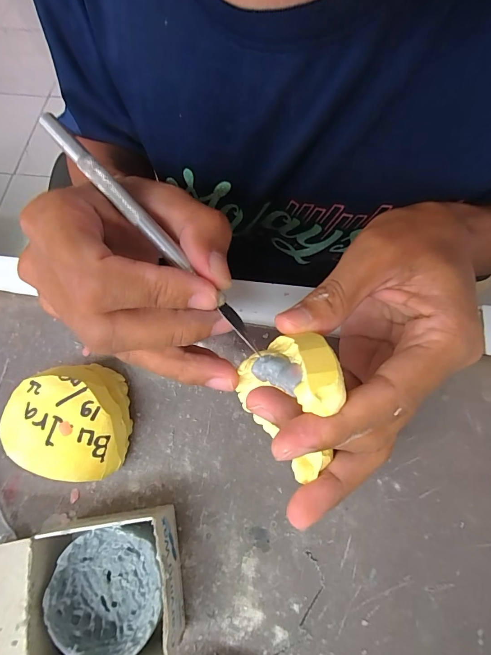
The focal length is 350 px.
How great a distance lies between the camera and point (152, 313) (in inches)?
5.12

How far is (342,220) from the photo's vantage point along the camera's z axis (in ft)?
0.752

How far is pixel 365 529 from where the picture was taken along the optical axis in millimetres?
174

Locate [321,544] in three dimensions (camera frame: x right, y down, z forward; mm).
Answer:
(37, 108, 172)

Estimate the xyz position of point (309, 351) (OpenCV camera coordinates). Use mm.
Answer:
(23, 9, 124)

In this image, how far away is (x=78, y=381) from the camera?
0.172 m

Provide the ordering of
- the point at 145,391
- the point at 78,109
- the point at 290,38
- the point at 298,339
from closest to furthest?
the point at 298,339
the point at 290,38
the point at 145,391
the point at 78,109

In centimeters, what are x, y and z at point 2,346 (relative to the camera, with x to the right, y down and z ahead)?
(-15.2, 1.2, 21.5)

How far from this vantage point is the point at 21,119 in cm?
158.3

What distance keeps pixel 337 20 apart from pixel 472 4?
51 millimetres

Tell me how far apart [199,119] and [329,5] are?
0.094 meters

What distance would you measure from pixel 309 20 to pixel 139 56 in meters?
0.113

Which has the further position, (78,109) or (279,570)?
(78,109)

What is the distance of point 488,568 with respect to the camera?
0.548 feet

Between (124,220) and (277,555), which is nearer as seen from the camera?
(124,220)

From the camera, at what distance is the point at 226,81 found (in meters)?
0.186

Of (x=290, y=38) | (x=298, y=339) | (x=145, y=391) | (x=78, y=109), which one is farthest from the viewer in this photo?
(x=78, y=109)

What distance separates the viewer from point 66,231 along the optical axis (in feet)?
0.403

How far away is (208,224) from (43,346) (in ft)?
0.475

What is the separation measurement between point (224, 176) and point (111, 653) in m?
0.262

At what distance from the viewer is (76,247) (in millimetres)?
118
